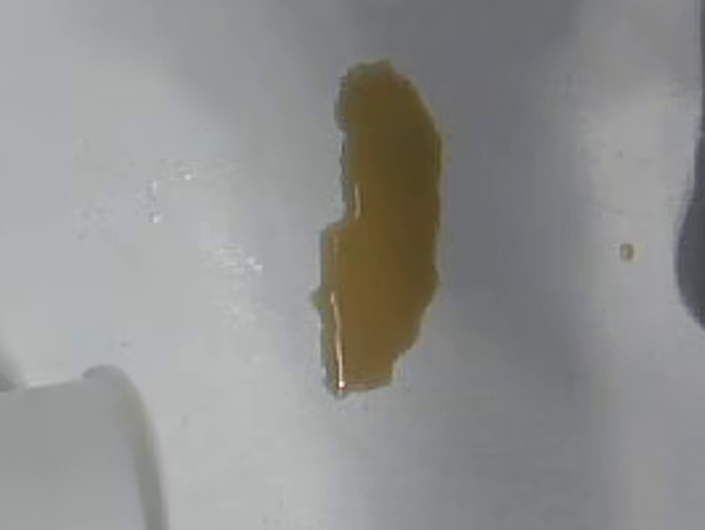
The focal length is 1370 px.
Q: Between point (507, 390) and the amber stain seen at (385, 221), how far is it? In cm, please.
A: About 5.7 centimetres, straight-line.
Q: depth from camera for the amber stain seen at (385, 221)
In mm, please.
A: I'd say 315 millimetres.
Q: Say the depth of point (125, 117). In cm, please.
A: 27.6 centimetres, roughly.
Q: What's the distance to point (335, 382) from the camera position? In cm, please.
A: 31.1 centimetres.
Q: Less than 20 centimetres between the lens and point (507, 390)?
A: No
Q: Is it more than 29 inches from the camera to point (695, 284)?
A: No
